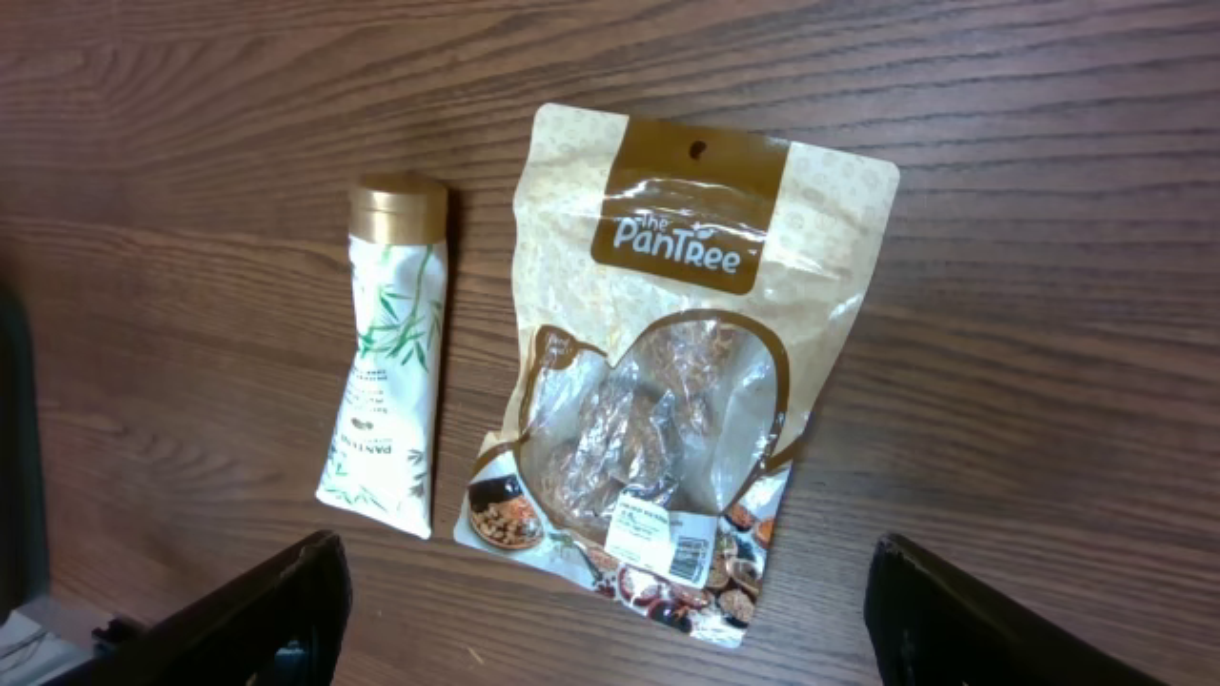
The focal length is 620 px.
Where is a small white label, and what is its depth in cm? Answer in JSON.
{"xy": [658, 540], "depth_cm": 28.4}
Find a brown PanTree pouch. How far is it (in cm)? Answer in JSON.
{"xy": [700, 231], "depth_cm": 25.7}
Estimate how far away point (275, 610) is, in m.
0.07
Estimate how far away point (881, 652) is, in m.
0.09
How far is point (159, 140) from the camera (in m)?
0.42
